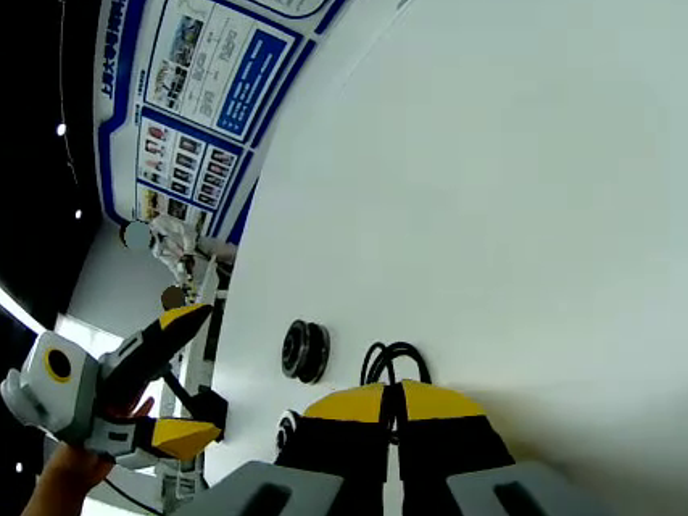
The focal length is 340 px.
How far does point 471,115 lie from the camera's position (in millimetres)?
155

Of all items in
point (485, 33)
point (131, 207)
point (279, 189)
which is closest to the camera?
point (485, 33)

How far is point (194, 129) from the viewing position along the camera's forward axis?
2.616 meters

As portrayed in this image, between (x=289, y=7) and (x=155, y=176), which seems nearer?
(x=289, y=7)

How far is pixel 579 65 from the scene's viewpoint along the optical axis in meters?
0.095

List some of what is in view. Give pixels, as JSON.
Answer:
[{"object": "rings", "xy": [390, 360]}]

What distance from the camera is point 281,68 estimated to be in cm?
213.4

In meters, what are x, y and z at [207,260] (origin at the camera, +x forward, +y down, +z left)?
(2.249, 0.034, 0.957)

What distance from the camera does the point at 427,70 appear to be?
21.8cm

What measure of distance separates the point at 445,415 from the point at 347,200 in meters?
0.214

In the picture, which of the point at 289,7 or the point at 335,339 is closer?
the point at 335,339

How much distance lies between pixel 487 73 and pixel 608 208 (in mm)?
112

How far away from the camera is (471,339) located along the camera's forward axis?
0.384 feet

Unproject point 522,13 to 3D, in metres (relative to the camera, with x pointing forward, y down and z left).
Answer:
(0.133, -0.135, -0.095)

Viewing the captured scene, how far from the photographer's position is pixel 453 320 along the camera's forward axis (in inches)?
5.06

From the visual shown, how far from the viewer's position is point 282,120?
103.0 cm

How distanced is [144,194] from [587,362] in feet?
13.463

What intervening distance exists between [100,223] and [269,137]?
299.3cm
